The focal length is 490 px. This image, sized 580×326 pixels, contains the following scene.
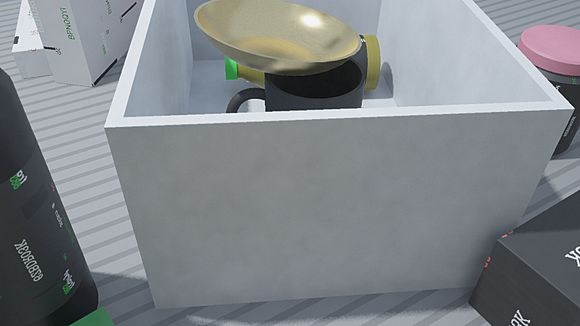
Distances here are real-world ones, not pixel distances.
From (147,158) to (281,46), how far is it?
0.214 m

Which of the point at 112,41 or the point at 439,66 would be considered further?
the point at 112,41

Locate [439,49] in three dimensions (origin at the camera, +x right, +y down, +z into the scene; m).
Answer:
(0.136, -0.103, 0.440)

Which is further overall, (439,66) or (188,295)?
(439,66)

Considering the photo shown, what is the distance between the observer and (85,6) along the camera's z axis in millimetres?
552

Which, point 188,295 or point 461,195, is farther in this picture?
point 188,295

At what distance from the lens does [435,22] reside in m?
0.446

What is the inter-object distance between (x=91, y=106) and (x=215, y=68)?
6.26 inches

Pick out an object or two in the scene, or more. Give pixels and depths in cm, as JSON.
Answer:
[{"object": "bowl", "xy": [277, 35], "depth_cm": 46.0}]

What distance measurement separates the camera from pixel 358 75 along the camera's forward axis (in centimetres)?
43.3

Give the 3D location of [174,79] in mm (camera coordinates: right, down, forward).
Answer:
(-109, -79, 460)

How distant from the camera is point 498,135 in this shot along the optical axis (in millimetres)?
283

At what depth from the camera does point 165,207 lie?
0.296 m

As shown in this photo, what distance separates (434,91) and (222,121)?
0.875ft

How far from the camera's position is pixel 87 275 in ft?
1.134

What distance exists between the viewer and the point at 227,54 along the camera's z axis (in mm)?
373

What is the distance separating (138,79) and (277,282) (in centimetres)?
17.3

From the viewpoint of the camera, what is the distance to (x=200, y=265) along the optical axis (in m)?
0.336
